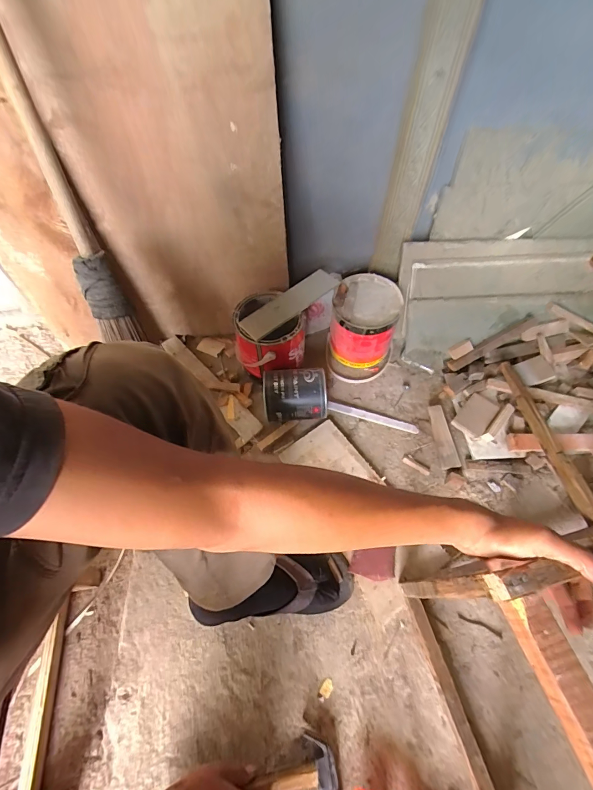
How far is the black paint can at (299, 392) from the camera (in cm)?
76.5
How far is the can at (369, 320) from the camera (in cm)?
82.3
